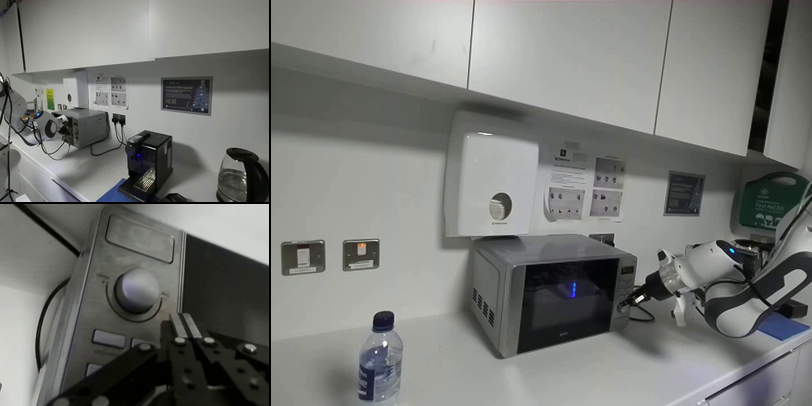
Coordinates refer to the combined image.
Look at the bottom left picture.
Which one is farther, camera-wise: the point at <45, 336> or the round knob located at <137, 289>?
The point at <45, 336>
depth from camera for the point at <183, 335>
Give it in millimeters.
136 millimeters
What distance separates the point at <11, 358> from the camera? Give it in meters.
0.411 meters
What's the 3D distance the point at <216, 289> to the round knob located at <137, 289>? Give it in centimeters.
8.5 centimeters
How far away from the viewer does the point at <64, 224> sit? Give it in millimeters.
252 millimeters
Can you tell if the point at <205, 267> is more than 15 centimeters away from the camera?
Yes
